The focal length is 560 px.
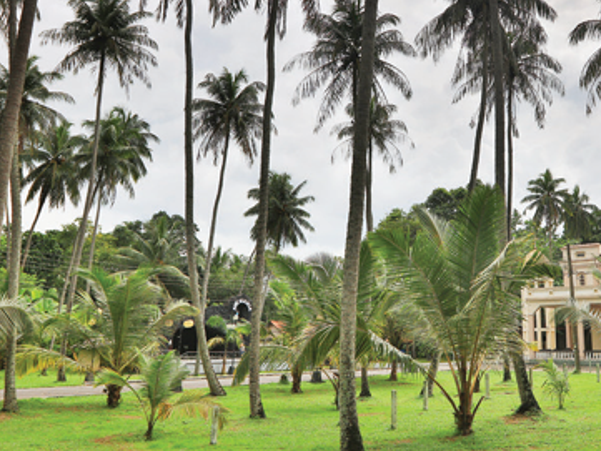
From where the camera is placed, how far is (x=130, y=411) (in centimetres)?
1567

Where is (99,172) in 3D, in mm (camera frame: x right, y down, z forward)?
(-10590, -2839, 30446)

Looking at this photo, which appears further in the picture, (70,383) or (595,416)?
(70,383)

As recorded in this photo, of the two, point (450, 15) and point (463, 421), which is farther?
point (450, 15)

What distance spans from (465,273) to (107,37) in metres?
19.1

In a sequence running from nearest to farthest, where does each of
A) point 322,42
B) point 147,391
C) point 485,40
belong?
1. point 147,391
2. point 485,40
3. point 322,42

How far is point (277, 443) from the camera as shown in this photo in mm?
10171

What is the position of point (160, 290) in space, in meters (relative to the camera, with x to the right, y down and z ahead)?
(-3.97, 1.86, 16.38)

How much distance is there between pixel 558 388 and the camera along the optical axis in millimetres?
12755

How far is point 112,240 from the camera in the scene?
55.8m

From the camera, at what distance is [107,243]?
54534mm

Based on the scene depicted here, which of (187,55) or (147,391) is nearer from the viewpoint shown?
(147,391)

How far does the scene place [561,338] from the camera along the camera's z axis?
44278 mm

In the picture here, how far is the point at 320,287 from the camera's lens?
14.9m

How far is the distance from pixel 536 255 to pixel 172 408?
726 cm

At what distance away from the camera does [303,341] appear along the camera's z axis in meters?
12.4

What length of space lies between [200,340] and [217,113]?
40.7ft

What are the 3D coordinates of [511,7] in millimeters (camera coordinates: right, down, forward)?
(7508, -7739, 19031)

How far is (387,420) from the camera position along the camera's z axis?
12795mm

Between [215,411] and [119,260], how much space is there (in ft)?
125

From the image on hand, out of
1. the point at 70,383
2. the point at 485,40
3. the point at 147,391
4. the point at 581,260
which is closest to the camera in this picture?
the point at 147,391

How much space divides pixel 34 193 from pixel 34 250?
2218 cm

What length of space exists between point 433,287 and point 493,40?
7.99 meters
